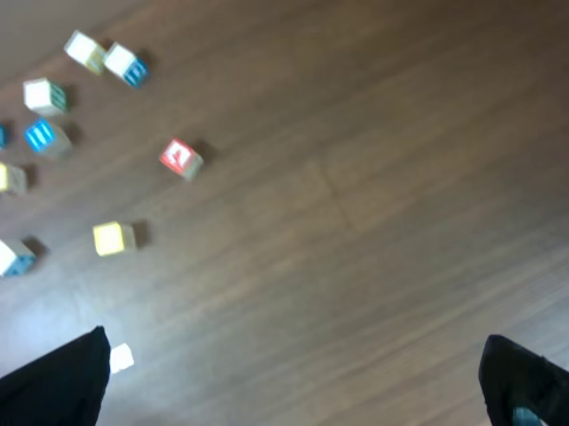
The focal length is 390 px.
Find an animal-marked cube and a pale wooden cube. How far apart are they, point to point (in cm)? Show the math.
Animal-marked cube: at (123, 63), depth ≈ 45.1 cm
Pale wooden cube: at (113, 234), depth ≈ 42.0 cm
Difference in the image plane ≈ 20.1 cm
Depth difference = 45.1 - 42.0 = 3.1 cm
Distance = √(difference in the image plane² + depth difference²) = √(20.1² + 3.1²) = 20.3 cm
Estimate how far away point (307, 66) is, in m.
0.461
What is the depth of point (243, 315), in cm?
42.3
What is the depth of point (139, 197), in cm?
45.6
